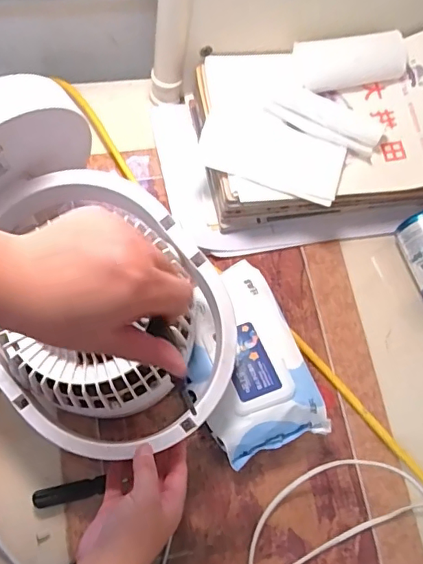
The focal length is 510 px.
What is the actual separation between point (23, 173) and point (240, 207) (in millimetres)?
235

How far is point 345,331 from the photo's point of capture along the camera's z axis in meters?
0.590

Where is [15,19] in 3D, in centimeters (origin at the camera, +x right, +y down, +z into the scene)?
(-23.0, -29.7, 61.7)

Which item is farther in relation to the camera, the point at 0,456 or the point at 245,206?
the point at 245,206

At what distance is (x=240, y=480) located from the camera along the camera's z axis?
503 mm

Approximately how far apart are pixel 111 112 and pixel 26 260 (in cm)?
48.6

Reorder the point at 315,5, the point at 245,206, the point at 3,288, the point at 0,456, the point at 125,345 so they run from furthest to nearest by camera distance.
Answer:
the point at 315,5
the point at 245,206
the point at 0,456
the point at 125,345
the point at 3,288

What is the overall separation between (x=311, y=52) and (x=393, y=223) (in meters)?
0.214

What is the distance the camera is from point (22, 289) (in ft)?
0.866

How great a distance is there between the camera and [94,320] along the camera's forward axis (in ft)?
0.895

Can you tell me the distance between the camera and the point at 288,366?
1.649 feet

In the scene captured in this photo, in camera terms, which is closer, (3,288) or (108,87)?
(3,288)

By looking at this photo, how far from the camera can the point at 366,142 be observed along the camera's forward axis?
24.72 inches

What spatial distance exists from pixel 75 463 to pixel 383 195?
0.446 metres

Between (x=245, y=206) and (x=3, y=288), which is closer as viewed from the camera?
(x=3, y=288)

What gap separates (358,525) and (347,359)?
6.81 inches

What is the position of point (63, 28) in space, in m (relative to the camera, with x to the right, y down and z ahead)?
(-0.184, -0.297, 0.649)

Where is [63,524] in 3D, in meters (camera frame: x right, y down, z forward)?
(-0.145, 0.238, 0.456)

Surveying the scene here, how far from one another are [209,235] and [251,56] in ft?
0.704

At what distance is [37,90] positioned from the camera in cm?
42.3

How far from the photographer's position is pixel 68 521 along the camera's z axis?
458mm

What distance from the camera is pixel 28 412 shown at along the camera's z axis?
420 mm

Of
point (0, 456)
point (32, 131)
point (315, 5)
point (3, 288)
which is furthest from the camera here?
point (315, 5)
